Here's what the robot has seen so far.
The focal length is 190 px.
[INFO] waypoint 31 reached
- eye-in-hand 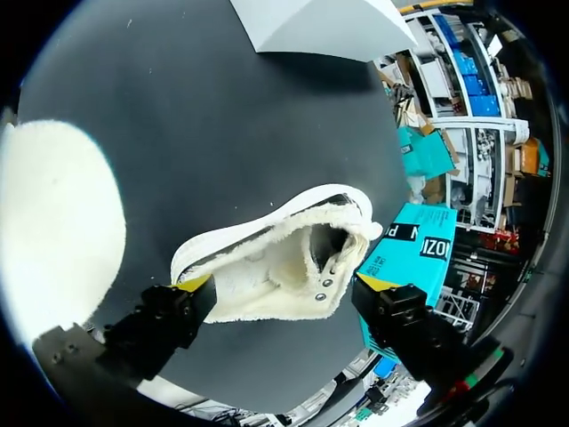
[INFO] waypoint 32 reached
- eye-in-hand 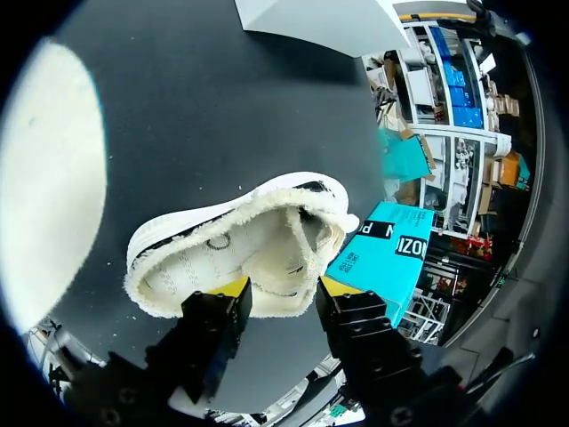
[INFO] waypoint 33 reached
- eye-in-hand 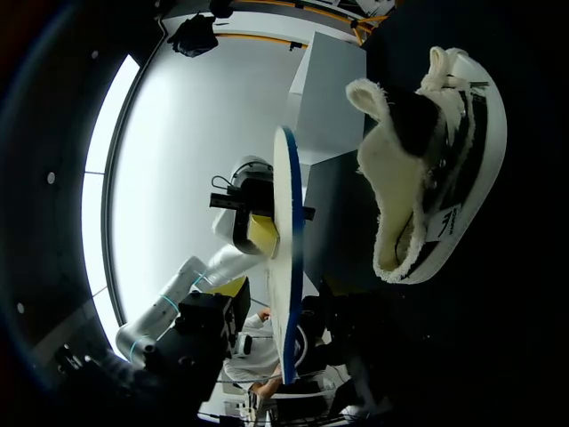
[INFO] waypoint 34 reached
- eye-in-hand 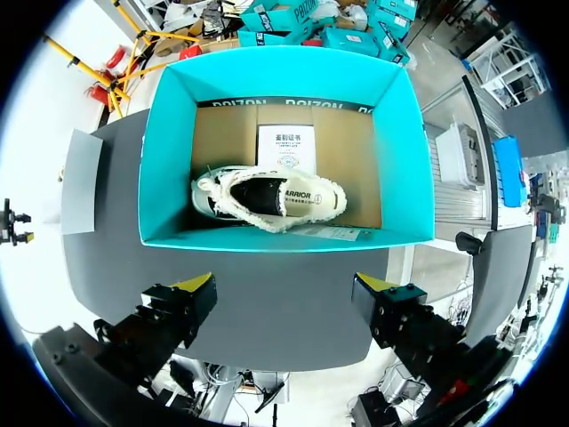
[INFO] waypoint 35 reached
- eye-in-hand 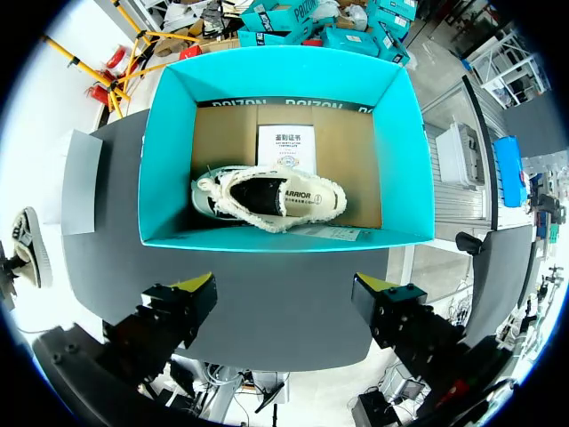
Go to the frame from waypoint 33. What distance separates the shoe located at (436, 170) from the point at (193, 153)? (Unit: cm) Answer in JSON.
{"value_cm": 154.5}
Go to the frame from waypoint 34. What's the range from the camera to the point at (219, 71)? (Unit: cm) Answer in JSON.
{"value_cm": 23.6}
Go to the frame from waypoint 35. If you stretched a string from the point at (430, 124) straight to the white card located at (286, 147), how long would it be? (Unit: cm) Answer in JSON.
{"value_cm": 126.7}
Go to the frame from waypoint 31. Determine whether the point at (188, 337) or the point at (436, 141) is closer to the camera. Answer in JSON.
{"value": "point at (188, 337)"}
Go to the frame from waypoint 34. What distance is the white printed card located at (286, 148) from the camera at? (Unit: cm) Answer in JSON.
{"value_cm": 34.7}
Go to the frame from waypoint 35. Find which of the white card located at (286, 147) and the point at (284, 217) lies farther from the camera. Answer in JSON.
{"value": "white card located at (286, 147)"}
